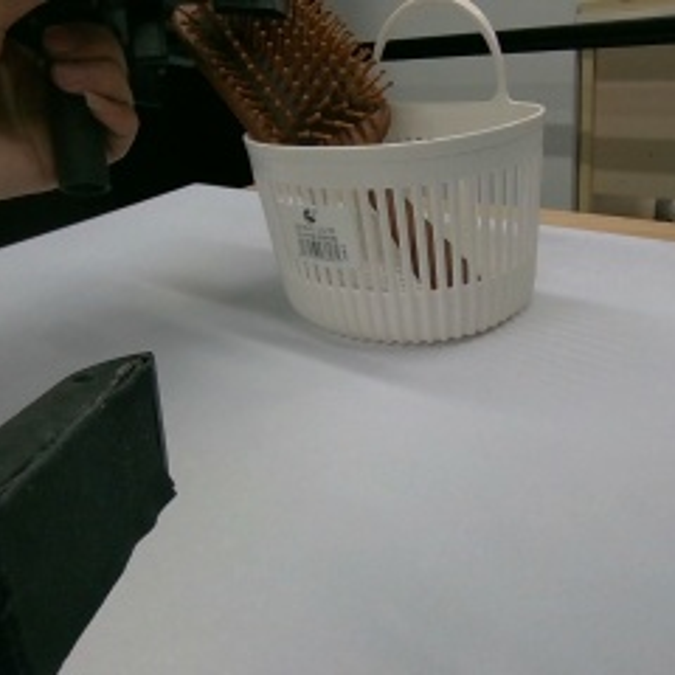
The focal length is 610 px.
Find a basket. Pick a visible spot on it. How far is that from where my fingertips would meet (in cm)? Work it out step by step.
Where the fingertips would meet: at (440, 372), depth ≈ 11.2 cm
Basket: at (403, 215), depth ≈ 27.3 cm
Ahead = object depth − fingertip depth = 27.3 − 11.2 = 16.1 cm
Right of the fingertips ≈ -0.4 cm
Down from the fingertips ≈ -6.1 cm
Total distance = √(ahead² + right² + down²) = √(16.1² + (-0.4)² + (-6.1)²) = 17.2 cm
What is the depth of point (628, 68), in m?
1.310
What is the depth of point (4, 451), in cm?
6.7
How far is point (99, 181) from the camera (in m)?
0.308
